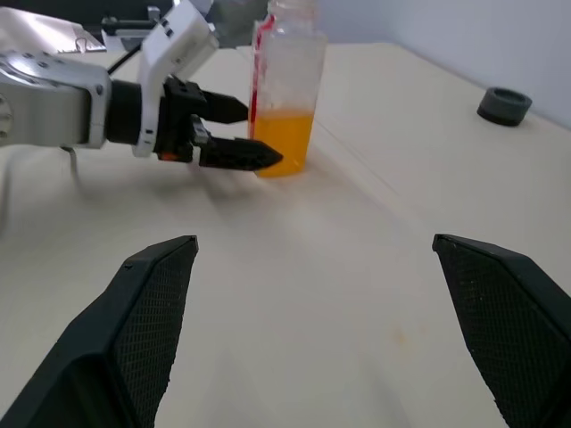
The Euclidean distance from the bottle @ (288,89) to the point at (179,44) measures 0.09 m.
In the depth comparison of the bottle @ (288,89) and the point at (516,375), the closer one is the point at (516,375).
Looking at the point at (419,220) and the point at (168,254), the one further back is the point at (419,220).
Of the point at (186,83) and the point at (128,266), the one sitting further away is the point at (186,83).
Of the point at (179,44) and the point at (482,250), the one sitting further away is the point at (179,44).
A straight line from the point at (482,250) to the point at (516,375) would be 0.03 m long.
